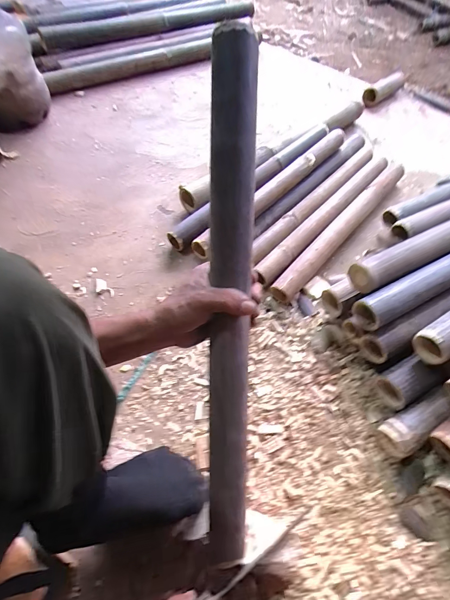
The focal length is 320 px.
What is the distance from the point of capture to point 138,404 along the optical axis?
618 millimetres

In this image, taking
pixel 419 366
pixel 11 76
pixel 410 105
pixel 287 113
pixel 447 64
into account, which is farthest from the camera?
pixel 447 64

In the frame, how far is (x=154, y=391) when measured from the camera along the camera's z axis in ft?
2.078

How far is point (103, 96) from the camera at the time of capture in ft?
3.848

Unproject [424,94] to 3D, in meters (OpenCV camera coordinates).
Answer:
(1.127, -1.161, 1.793)

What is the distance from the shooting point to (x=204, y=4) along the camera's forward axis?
1422mm

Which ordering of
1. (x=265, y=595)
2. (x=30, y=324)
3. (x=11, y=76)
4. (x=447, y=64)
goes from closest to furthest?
(x=30, y=324), (x=265, y=595), (x=11, y=76), (x=447, y=64)

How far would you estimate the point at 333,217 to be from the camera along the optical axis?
87.7 centimetres

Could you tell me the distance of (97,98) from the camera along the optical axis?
1.169 metres

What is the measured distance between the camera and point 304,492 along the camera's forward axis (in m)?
0.549

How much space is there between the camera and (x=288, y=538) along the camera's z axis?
0.467 meters

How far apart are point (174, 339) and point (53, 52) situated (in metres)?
1.454

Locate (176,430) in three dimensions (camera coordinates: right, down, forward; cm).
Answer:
(-9.1, 24.5, 59.6)

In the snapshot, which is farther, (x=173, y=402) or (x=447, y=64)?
(x=447, y=64)

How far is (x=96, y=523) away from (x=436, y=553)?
51.7cm

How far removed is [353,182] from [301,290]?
0.415 m

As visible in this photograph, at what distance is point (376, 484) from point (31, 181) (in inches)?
45.83

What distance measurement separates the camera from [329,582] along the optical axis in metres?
0.483

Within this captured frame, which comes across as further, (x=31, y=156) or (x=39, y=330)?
(x=31, y=156)

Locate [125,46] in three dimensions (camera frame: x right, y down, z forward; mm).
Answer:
(-434, -1101, 1362)

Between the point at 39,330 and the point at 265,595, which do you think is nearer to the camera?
the point at 39,330

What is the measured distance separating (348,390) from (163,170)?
83.5 centimetres

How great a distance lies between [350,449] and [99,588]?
0.458 metres
